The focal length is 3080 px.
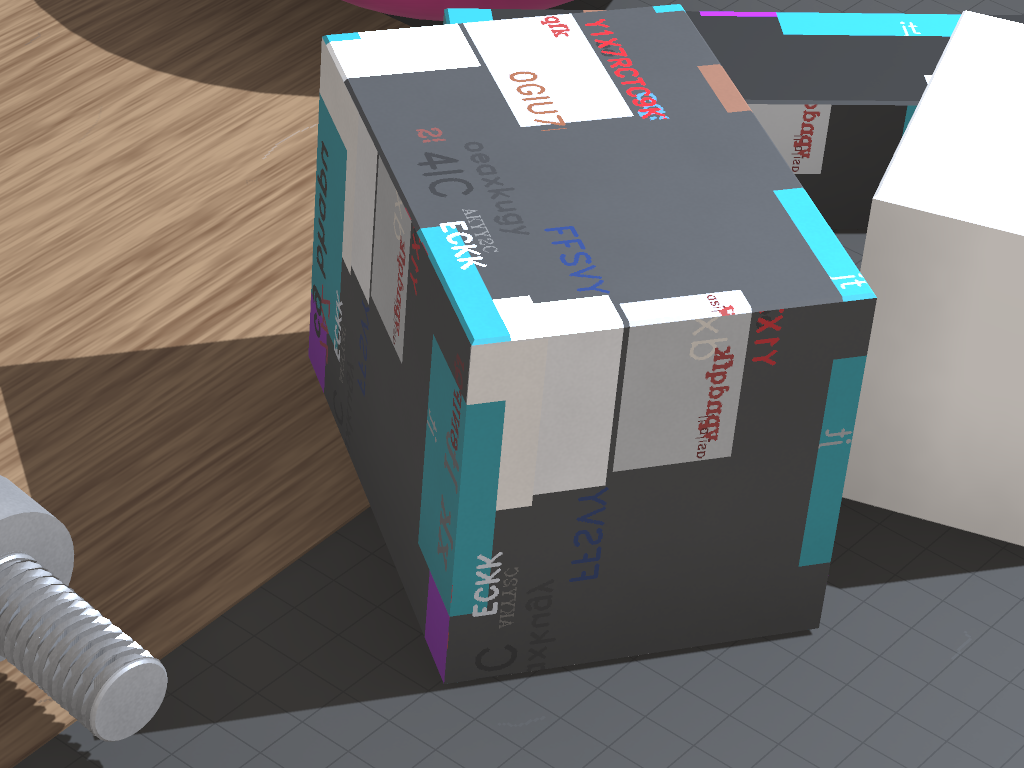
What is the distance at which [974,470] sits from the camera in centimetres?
69.7

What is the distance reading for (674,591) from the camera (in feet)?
2.148

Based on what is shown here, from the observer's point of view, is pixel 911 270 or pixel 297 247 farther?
pixel 297 247

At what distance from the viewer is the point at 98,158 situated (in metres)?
0.806

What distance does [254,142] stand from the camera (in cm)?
81.8

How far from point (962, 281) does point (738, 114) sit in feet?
0.200

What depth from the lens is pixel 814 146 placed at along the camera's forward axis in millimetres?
787

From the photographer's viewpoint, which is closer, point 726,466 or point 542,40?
point 726,466

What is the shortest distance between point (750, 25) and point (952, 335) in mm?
157

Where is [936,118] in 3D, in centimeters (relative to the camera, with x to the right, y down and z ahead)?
(9.6, -6.0, 69.4)

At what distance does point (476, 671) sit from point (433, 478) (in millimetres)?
44

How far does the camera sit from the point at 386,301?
0.660 metres

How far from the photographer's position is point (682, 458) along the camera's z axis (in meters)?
0.632

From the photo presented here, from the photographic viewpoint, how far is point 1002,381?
68.1 cm

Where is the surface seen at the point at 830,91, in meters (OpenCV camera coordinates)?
(0.081, -0.075, 0.784)

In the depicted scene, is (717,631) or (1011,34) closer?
(717,631)

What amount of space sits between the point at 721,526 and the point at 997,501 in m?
0.085
